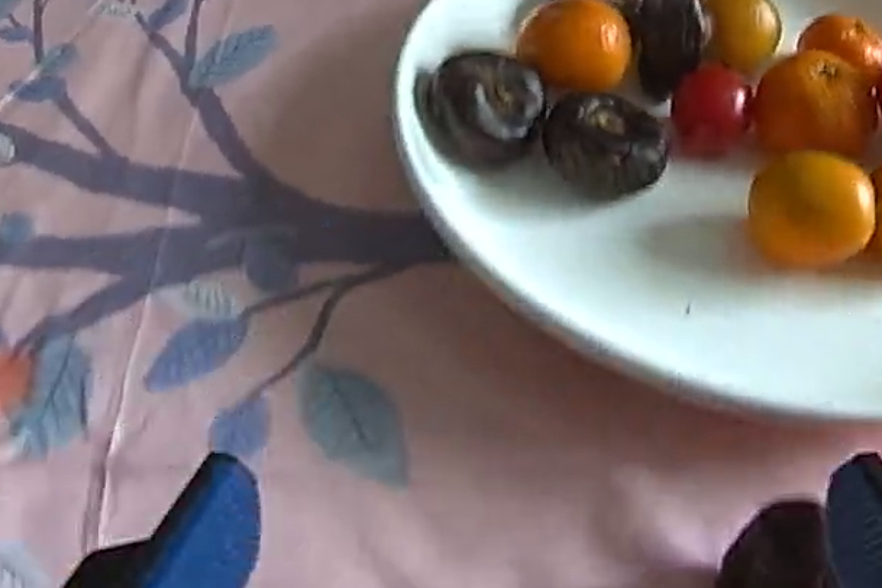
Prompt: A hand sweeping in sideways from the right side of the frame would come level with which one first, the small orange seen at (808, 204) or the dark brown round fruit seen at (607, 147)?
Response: the small orange

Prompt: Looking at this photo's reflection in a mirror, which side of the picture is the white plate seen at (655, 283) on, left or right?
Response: left

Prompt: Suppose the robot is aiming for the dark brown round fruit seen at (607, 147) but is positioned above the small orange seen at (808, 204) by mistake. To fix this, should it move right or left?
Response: left

